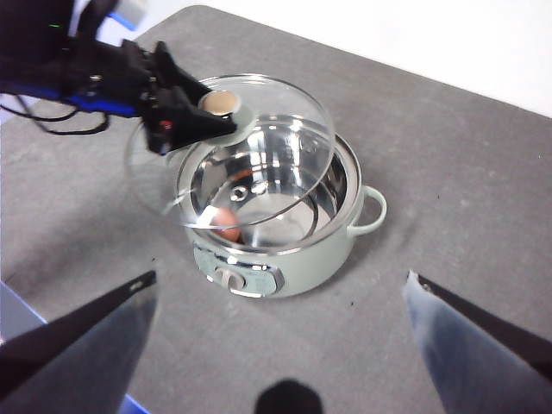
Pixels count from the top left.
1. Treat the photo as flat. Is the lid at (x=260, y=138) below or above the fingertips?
The lid at (x=260, y=138) appears above the fingertips in the photo.
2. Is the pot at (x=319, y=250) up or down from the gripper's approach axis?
Move down.
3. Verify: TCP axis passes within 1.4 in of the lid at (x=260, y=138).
No
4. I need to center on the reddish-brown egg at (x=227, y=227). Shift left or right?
Left, that's it.
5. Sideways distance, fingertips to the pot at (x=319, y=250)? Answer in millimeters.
I'd say 44 mm right.
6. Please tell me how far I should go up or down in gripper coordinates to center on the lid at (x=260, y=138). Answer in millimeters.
It's 40 mm down.
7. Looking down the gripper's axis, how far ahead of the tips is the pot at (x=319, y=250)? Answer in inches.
Still 11.3 in.
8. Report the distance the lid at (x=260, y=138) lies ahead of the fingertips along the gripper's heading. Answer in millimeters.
444 mm along the approach axis.
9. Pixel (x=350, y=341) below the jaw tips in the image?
Yes.
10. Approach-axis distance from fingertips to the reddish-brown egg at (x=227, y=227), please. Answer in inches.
Looks like 12.5 in.
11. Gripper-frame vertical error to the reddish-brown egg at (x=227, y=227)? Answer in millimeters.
Go 124 mm down.
